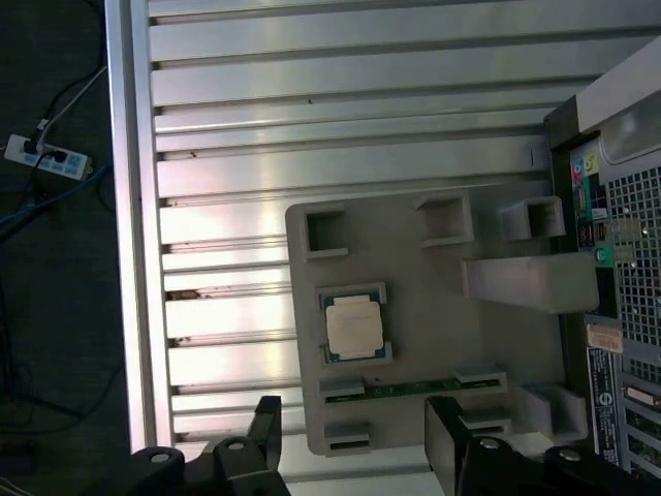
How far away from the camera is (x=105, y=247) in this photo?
45.59 inches

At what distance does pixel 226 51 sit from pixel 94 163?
1.01 m

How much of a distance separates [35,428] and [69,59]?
106.2 cm

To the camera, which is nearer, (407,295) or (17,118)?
(407,295)

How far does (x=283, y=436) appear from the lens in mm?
342

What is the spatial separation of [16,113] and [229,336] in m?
1.26

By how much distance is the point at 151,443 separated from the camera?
1.103 ft

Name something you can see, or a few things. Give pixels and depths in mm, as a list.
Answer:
- long green memory stick (413, 388): 327 mm

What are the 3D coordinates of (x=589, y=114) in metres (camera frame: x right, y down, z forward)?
(0.180, -0.097, 0.279)

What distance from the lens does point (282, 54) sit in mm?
351

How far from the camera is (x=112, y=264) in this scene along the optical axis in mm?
1157

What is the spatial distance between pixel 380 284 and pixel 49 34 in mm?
1378

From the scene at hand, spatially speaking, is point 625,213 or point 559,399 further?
point 559,399

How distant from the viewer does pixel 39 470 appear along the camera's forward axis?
1.15 metres

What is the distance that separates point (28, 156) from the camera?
1.15m

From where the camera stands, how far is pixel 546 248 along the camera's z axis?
0.34 m

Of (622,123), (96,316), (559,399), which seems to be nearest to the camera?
(622,123)

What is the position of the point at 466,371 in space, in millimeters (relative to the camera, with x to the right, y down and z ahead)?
(110, 94, 325)
